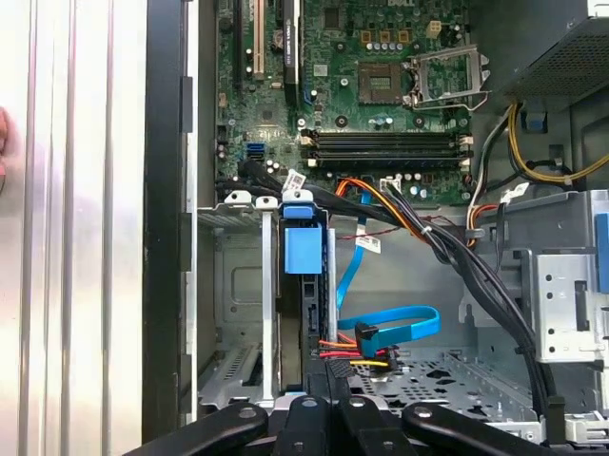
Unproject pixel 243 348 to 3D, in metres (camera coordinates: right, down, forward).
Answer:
(-0.054, 0.104, 0.343)

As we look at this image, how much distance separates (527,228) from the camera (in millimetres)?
273

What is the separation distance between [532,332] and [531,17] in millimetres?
230

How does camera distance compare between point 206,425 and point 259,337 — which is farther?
point 259,337

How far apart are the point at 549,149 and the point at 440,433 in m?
0.366

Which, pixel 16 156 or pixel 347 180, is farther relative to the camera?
pixel 16 156

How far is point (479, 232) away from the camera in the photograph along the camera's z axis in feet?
1.070

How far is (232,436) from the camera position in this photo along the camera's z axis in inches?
4.12

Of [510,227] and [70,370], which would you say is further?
[70,370]

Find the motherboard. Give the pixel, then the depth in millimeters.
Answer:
(362, 85), 364 millimeters

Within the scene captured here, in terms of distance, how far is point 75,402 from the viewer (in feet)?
1.182

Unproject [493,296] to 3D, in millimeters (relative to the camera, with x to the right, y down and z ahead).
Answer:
(128, 43, 252)

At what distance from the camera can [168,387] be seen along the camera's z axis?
0.193m

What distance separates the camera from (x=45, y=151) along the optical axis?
376mm

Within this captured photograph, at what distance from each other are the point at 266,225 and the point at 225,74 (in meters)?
0.214

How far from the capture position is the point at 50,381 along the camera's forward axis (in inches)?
14.20

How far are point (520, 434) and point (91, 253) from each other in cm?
37.8

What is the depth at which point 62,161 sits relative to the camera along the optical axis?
375 mm
